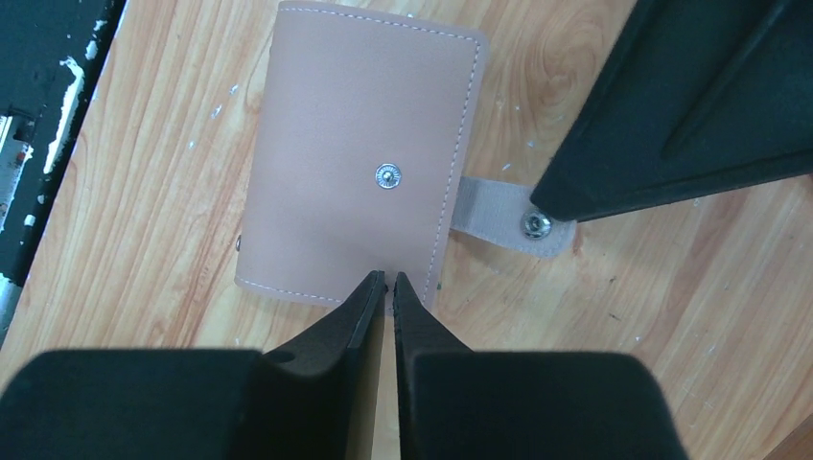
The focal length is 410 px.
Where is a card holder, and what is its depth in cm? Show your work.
Pixel: (355, 144)
Opposite edges: (256, 143), (459, 177)
Size in the image = √((459 - 256)² + (177 - 143)²) = 206 px
Physical size ≈ 7.3 cm
Distance from the camera = focal length · physical size / size in the image = 410 · 7.3 / 206 = 14.5 cm
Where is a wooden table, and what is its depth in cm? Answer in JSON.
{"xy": [144, 192], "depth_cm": 16.3}
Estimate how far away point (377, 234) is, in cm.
14.8
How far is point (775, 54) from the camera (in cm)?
8.6
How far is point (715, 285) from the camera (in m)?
0.20
